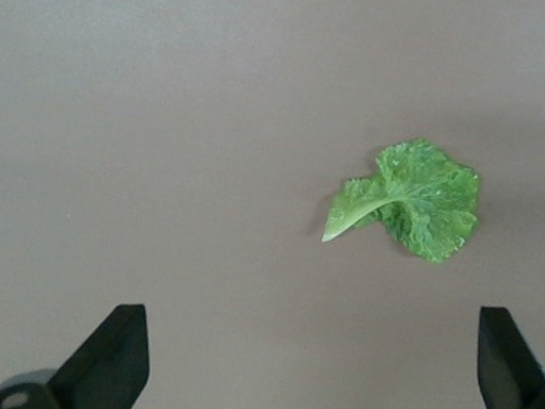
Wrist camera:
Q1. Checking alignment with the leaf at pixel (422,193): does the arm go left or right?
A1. right

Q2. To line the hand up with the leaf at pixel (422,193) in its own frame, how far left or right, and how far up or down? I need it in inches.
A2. right by 3 inches; down by 2 inches

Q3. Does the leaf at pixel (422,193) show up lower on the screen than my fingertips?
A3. no

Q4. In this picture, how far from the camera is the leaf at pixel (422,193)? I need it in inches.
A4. 23 inches

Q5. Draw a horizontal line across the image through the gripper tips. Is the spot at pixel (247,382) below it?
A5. yes

